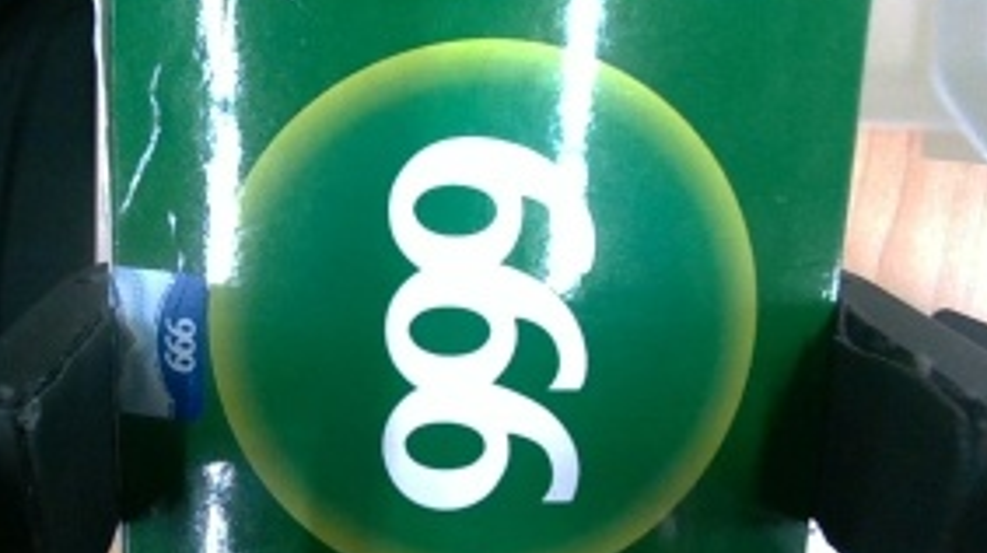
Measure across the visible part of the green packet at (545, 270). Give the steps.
True span: about 7.2 cm
Edge pixels: (118, 268), (835, 272)
Apparent span = sqrt((835 - 118)^2 + (272 - 268)^2) = 717 px
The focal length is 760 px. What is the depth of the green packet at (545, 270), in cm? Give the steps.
Distance = focal length * true span / apparent span = 760 * 7.2 / 717 = 7.6 cm
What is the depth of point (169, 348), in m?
0.076
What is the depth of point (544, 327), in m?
0.074
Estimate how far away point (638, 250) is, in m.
0.074
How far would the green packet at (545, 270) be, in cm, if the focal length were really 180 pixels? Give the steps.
Distance = focal length * true span / apparent span = 180 * 7.2 / 717 = 1.8 cm
